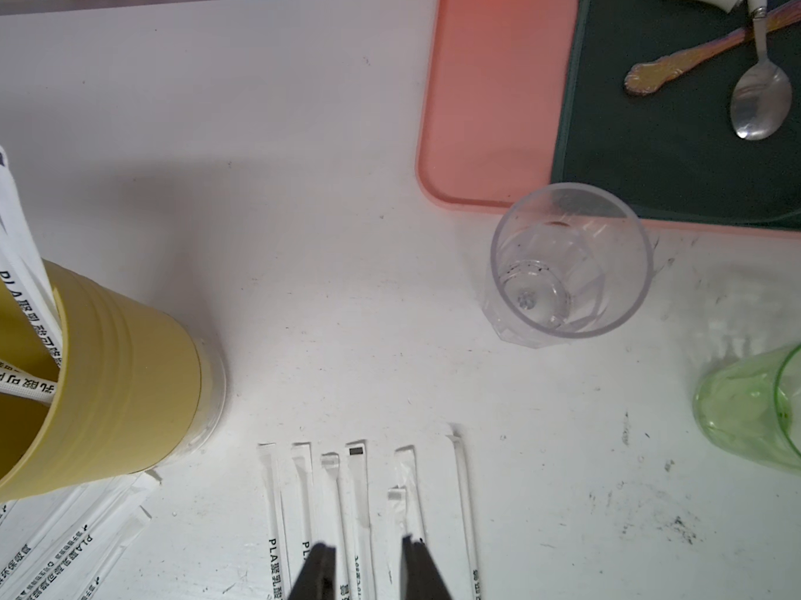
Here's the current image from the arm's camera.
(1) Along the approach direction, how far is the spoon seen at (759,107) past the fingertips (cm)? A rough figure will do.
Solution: 28 centimetres
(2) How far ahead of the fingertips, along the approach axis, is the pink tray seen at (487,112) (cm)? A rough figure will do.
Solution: 32 centimetres
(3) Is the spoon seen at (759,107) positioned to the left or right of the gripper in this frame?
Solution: right
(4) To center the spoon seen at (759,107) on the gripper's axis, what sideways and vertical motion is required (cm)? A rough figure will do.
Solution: right: 29 centimetres / up: 10 centimetres
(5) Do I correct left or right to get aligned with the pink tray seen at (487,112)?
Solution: right
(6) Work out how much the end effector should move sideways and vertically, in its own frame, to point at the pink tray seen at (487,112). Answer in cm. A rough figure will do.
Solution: right: 10 centimetres / up: 10 centimetres
